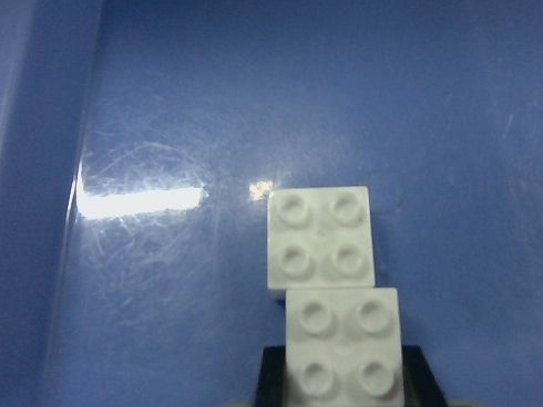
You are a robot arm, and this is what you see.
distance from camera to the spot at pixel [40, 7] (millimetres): 188
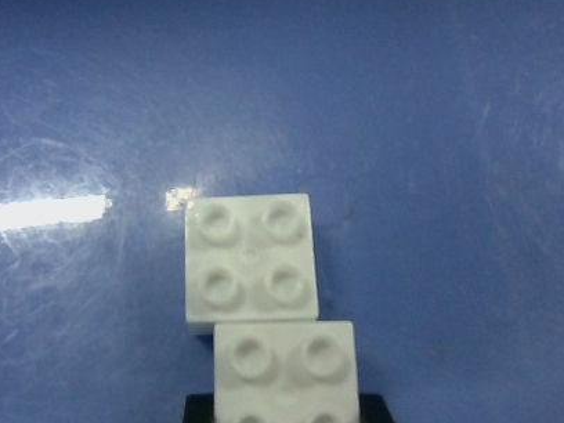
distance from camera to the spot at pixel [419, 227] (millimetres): 183
